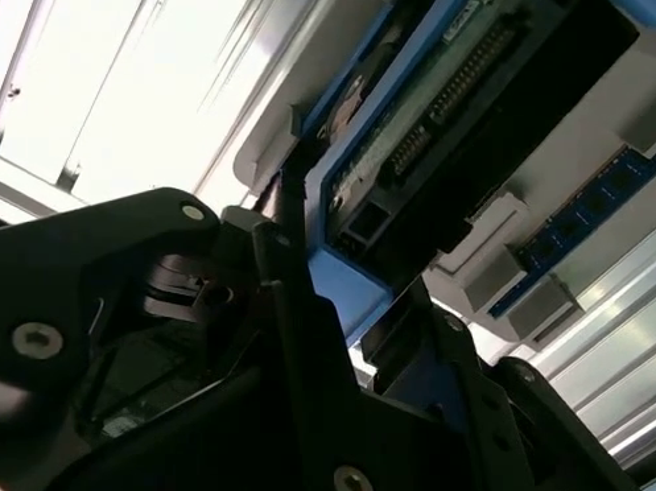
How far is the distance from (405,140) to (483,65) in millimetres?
21

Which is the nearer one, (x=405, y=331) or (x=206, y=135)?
(x=405, y=331)

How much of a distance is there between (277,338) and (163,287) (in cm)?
3.3

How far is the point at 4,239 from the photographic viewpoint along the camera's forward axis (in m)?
0.079

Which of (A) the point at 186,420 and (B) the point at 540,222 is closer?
(A) the point at 186,420

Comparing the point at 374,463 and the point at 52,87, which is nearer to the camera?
the point at 374,463

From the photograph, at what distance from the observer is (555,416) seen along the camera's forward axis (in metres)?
0.108

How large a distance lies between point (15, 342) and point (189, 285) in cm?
4.5

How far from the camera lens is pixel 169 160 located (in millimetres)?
268

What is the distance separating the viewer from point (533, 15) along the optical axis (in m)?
0.099

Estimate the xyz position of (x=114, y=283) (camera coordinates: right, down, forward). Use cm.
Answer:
(-3.9, 0.7, 9.2)

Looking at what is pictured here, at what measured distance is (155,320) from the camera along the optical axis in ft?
0.354

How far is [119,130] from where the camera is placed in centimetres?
25.8

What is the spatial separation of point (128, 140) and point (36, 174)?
56 millimetres

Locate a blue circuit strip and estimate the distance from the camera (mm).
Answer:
(581, 210), 268 mm

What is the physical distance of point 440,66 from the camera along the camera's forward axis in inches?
4.67

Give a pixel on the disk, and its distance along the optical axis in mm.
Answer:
[461,119], 107 mm

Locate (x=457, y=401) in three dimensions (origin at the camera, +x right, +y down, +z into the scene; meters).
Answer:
(0.023, 0.028, 0.095)

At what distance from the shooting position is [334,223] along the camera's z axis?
12.4 cm
